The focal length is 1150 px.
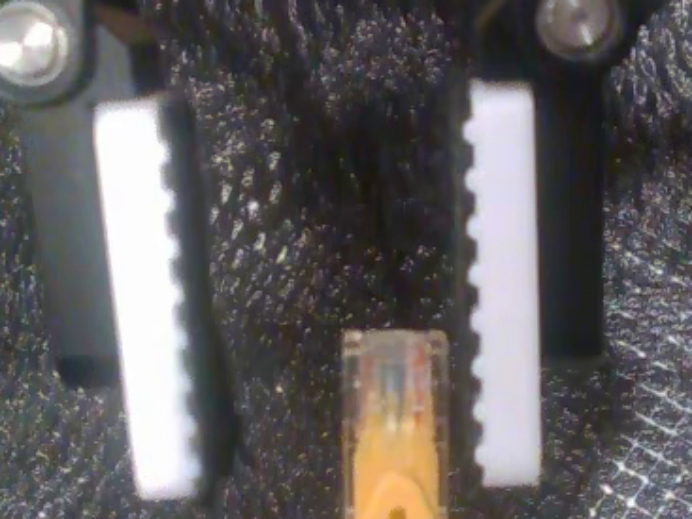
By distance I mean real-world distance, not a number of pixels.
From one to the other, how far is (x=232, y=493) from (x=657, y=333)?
0.504ft

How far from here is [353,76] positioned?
1.299 feet

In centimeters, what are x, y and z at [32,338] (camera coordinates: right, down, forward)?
(-10.9, 2.8, 40.8)

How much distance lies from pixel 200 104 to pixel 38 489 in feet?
0.48

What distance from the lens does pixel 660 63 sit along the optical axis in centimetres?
37.9

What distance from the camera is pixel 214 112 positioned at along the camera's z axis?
403 millimetres

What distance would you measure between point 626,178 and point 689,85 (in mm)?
36

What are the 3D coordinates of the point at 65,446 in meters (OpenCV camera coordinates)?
(-0.098, 0.065, 0.404)

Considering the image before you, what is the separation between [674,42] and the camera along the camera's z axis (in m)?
0.38

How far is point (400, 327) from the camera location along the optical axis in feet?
1.30

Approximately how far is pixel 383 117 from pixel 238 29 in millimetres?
59

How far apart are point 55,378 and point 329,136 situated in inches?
5.00

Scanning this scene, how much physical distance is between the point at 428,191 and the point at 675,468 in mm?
124

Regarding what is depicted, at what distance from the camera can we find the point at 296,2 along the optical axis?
0.40m

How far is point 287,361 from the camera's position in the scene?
15.46 inches

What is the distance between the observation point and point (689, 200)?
37.6 centimetres

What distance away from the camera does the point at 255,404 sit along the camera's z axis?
39.4 cm

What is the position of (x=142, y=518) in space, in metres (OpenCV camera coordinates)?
(-0.070, 0.089, 0.398)
